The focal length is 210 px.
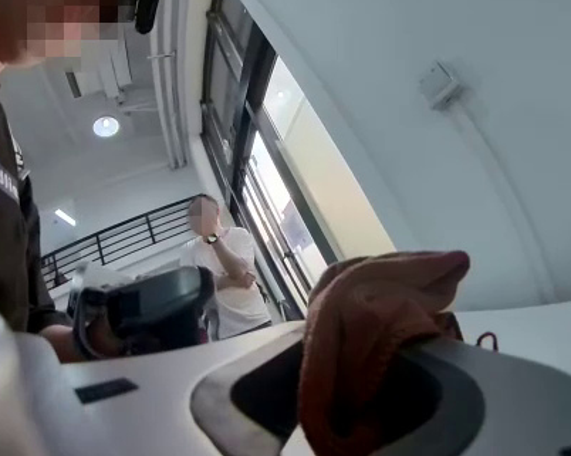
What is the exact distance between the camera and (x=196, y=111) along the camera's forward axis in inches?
147.57

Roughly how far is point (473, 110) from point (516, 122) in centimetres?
9.3

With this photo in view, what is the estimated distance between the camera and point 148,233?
428.5cm

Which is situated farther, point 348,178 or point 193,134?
point 193,134

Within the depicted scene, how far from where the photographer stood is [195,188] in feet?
15.678

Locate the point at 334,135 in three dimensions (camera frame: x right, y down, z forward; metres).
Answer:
(0.155, -0.311, 0.665)

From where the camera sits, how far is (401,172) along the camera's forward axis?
1.656ft

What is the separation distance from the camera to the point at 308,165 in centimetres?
146.1

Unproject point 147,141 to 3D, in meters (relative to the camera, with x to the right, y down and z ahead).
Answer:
(-3.346, -1.961, 4.640)

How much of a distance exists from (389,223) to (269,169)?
1584mm

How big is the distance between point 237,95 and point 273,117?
0.465 meters

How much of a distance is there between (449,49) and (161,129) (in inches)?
217.01

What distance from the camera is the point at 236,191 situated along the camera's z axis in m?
3.070

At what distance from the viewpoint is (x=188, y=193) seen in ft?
15.461

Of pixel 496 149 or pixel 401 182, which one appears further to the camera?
pixel 401 182

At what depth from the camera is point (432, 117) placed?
1.242 feet

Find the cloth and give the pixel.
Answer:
(365, 323)
